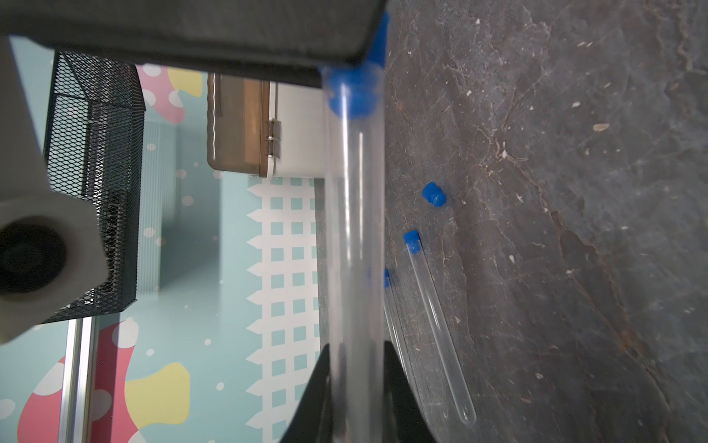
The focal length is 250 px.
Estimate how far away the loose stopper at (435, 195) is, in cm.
24.0
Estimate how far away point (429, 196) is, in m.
0.241
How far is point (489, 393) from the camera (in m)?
0.191
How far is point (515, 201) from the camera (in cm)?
17.5
